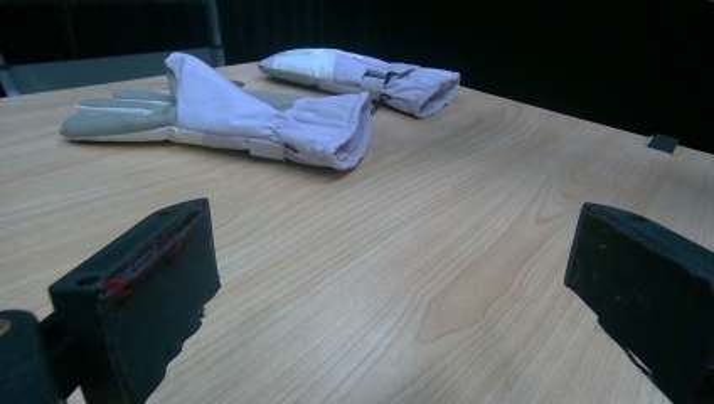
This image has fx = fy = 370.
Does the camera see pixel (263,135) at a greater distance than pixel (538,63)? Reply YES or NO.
NO.
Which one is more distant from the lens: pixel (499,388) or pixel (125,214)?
Pixel (125,214).
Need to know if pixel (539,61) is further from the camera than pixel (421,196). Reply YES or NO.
YES.
